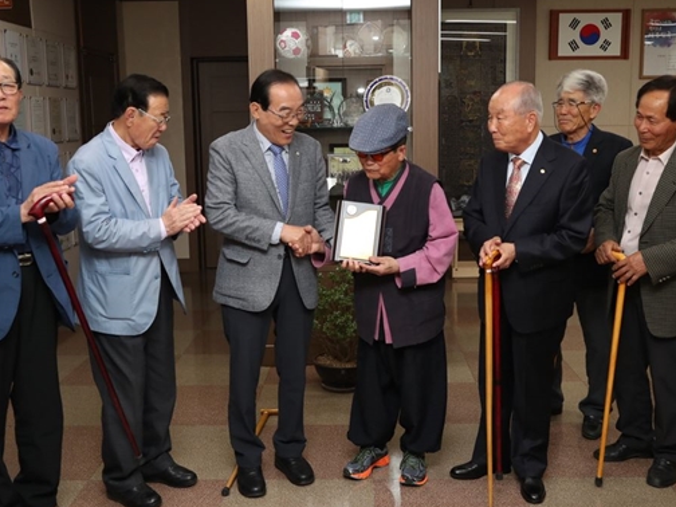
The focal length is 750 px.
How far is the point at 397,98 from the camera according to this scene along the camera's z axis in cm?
454

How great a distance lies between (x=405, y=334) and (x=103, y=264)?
1233mm

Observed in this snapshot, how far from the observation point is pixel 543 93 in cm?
781

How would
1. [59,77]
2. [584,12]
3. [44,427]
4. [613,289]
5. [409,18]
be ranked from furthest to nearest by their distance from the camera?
1. [584,12]
2. [59,77]
3. [409,18]
4. [613,289]
5. [44,427]

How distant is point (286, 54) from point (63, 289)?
91.2 inches

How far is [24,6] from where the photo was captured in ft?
18.2

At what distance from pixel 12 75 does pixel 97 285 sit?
2.75ft

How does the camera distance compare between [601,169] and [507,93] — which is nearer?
[507,93]

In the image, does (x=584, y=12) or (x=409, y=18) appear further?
(x=584, y=12)

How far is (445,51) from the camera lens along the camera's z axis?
25.2 feet

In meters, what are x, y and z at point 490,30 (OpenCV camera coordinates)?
(1.56, -2.29, 7.62)

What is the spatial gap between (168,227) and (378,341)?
39.1 inches

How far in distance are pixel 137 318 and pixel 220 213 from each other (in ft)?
1.73

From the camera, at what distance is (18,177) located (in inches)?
109

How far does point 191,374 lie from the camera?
4.89 metres

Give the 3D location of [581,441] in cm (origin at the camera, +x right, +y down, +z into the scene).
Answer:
(121, 93, 373)

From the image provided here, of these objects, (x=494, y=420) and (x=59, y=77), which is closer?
(x=494, y=420)

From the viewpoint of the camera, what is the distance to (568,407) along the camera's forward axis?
4210 mm

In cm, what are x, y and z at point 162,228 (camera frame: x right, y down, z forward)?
(-68, -10, 293)

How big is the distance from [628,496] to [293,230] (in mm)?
1792

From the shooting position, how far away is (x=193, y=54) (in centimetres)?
781

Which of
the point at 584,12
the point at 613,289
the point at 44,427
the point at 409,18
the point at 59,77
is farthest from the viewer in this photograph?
the point at 584,12

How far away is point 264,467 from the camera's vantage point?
136 inches
